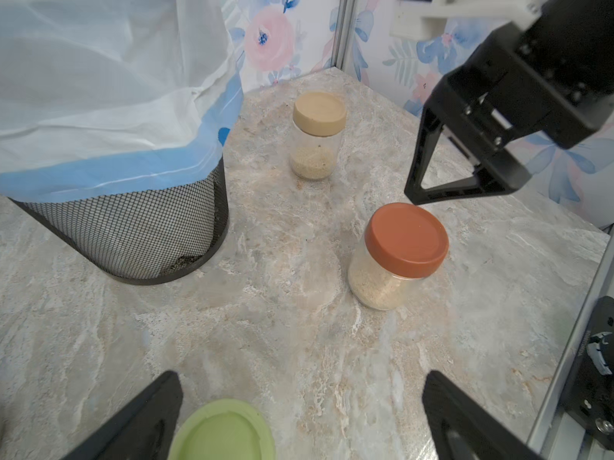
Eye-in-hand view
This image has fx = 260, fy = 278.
Q: To center the gripper on the bin at <131, 239>, go left or right?
A: left
Q: how much to nudge the hand left or right for the green-lidded jar at <222, 432>
(Unit: mm) Positive means right.
A: -61
Q: What forward advance puts the fingertips level with the bin at <131, 239> in mm?
A: 170
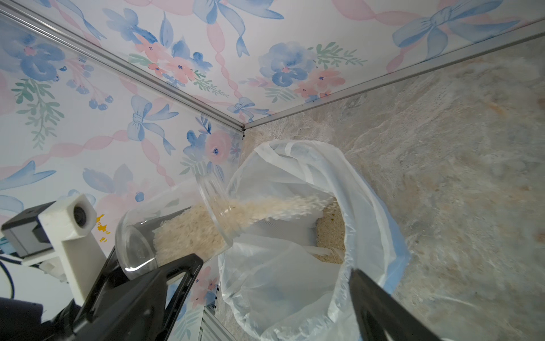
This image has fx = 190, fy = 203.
Q: To center the gripper on the bin at <362, 189>, go left or right?
A: right
Q: What forward advance puts the fingertips level with the bin at <362, 189> in mm?
A: 127
